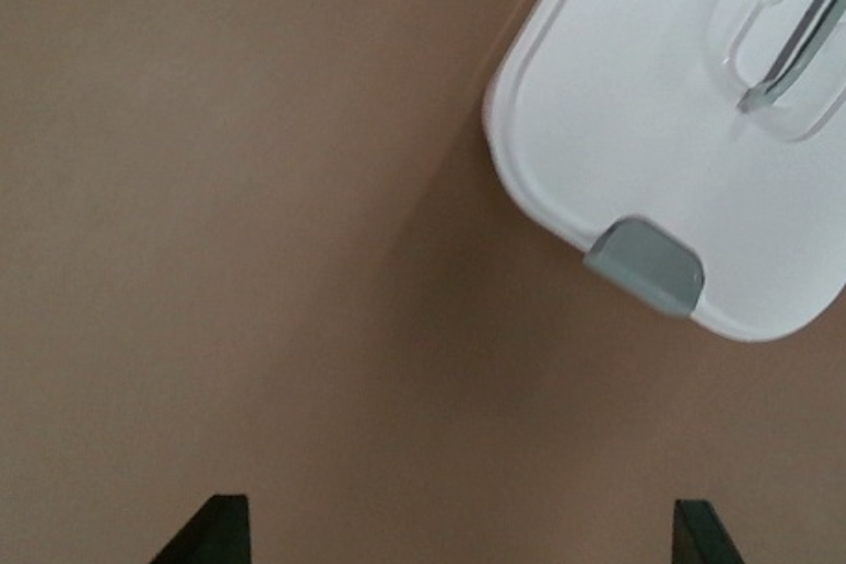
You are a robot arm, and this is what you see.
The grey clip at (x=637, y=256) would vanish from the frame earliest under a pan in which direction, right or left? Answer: Left.
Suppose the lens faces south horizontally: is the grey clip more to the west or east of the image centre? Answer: West.
